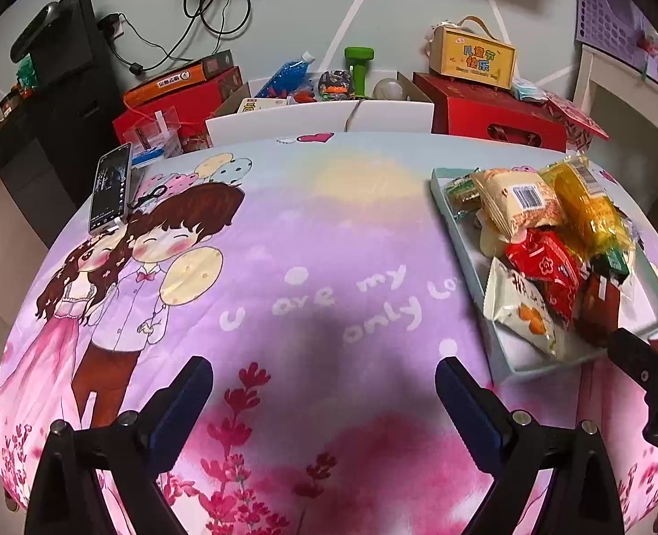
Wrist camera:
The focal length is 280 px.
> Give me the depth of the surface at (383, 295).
About 213 mm from the camera.
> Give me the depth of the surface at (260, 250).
About 251 mm from the camera.
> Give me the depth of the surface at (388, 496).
About 121 mm from the camera.
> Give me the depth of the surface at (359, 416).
About 156 mm from the camera.
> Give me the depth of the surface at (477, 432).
About 69 mm from the camera.
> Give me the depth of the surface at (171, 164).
About 400 mm from the camera.
